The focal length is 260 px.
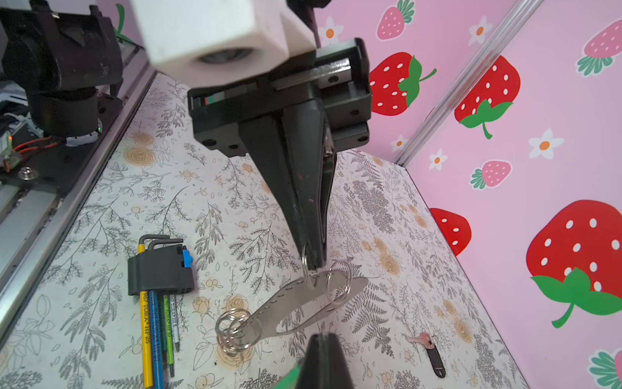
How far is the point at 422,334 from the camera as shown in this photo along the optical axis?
0.407 meters

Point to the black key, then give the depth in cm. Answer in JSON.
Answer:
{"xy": [434, 358], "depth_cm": 38.6}

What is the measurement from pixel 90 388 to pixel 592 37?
0.927 meters

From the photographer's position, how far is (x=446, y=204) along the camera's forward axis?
717 mm

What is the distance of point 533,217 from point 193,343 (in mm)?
658

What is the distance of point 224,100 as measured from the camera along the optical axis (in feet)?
0.471

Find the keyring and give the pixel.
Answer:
(339, 298)

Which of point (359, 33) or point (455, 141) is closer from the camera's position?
point (359, 33)

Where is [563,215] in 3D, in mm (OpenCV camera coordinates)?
(500, 39, 483)

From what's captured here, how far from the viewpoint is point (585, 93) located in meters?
0.497

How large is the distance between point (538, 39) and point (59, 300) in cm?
95.7

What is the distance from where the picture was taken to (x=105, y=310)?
0.259 m

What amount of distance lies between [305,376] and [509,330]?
650mm

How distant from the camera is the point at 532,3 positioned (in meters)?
0.612

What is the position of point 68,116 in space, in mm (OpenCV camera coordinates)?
(-293, -88, 333)

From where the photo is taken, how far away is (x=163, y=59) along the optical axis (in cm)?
6.9

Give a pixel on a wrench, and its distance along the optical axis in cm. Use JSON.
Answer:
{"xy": [145, 330], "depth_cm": 24.6}

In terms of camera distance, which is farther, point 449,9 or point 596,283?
point 449,9

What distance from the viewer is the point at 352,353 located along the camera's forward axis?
337mm

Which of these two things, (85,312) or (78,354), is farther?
(85,312)
